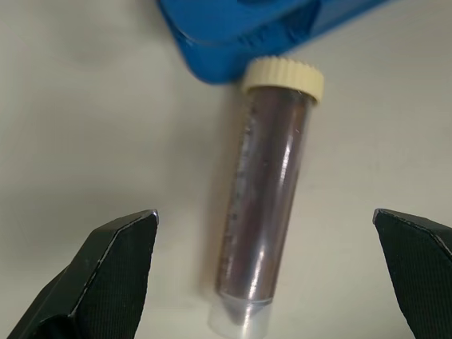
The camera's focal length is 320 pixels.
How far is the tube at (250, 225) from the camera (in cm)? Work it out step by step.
Actual size ≈ 12.6 cm
Edge pixels: (225, 336), (289, 60)
Size in pixels = √((289 - 225)² + (336 - 60)²) = 283 px
Depth = focal length · actual size / size in pixels = 320 · 12.6 / 283 = 14.2 cm
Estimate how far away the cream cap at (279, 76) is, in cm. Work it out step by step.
Actual size ≈ 3.4 cm
Edge pixels: (246, 72), (323, 83)
Size in pixels = √((323 - 246)² + (83 - 72)²) = 78 px
Depth = focal length · actual size / size in pixels = 320 · 3.4 / 78 = 13.9 cm
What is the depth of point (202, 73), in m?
0.15
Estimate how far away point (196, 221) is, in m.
0.16
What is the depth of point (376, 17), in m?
0.16
